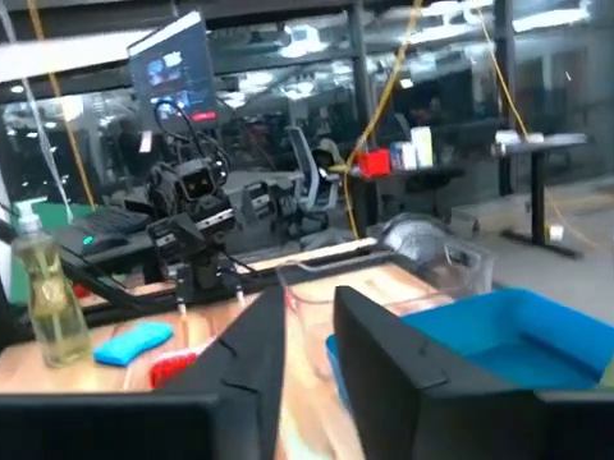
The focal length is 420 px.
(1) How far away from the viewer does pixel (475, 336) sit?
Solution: 0.51 metres.
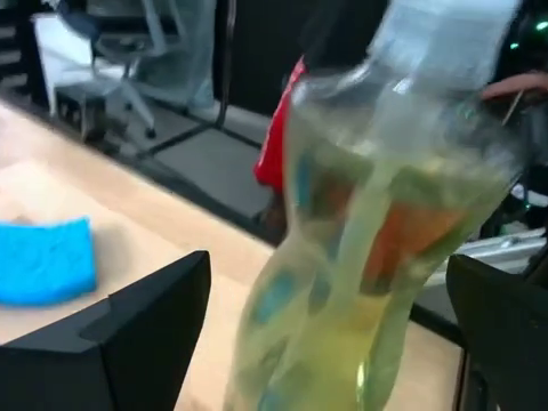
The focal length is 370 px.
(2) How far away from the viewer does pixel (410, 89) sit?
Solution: 0.08 metres.
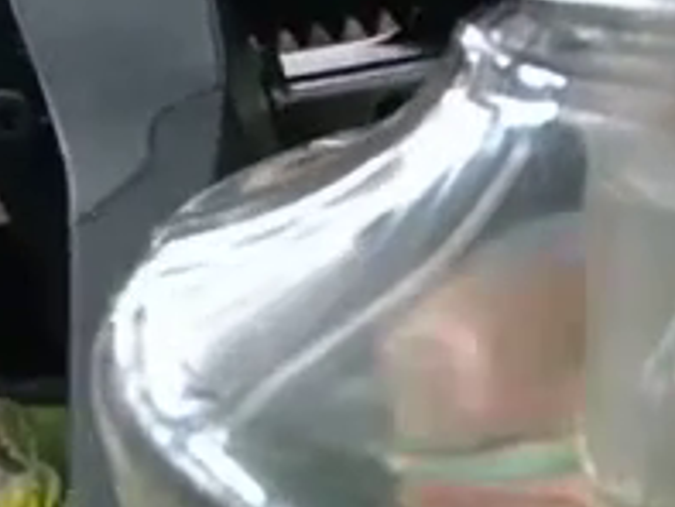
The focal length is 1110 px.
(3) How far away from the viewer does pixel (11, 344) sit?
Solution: 0.15 metres.
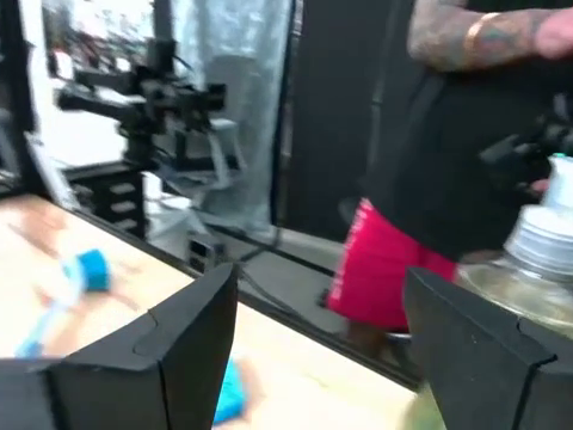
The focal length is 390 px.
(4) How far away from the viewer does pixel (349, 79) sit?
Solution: 2.17 metres.
